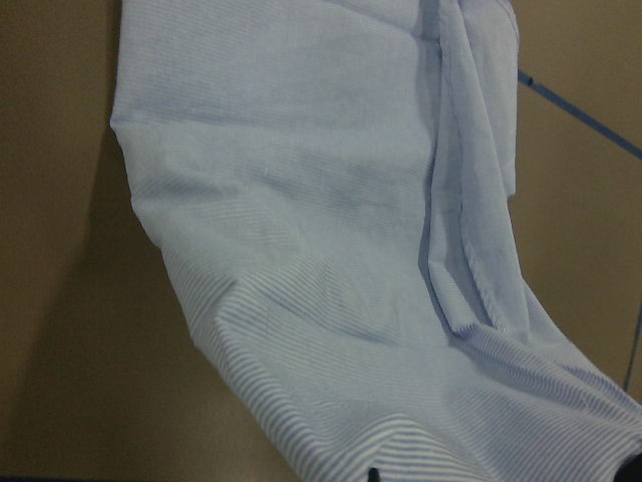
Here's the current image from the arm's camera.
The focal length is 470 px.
What's the length of the vector from pixel 69,149 to pixel 615,317?
A: 4.6 in
B: 10.2 in
C: 22.3 in
D: 48.9 in
C
Distance of pixel 69,149 from the lens?
A: 22.7 in
B: 10.7 in
B
Measure how far pixel 522,35 and pixel 44,298 are from each other.
A: 9.9 in
B: 17.6 in
B
Quick one: depth of pixel 102,221?
A: 7.8 in
B: 3.8 in
C: 5.5 in
D: 11.0 in
D
